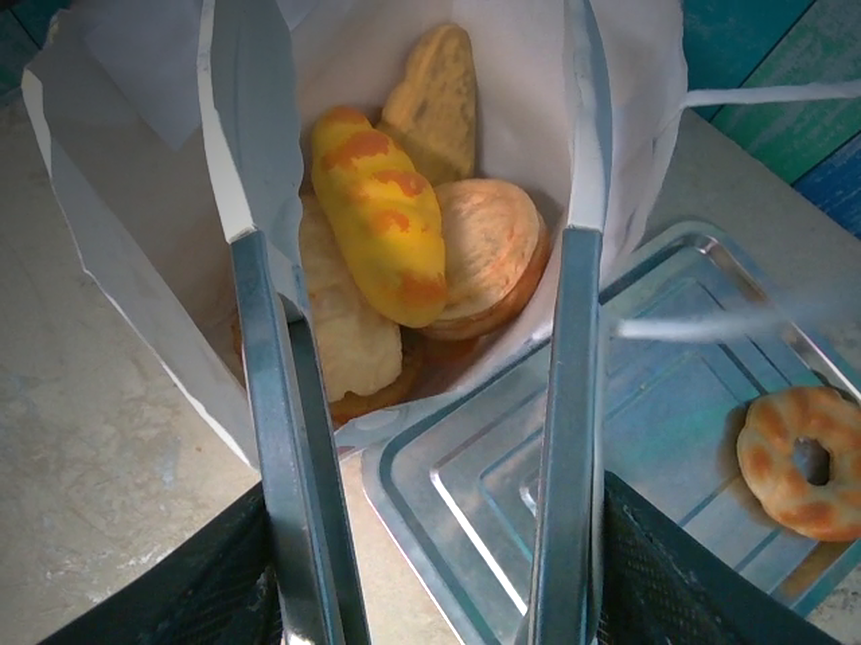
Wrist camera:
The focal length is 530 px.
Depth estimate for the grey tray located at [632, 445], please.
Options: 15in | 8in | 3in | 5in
15in
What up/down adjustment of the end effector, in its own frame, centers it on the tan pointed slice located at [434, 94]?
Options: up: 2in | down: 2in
up: 2in
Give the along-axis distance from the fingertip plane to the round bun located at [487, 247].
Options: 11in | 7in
7in
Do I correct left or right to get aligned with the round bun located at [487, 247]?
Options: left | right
right
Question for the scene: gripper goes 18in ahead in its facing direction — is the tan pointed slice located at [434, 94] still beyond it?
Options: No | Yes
No
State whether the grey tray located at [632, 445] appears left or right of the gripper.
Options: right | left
right
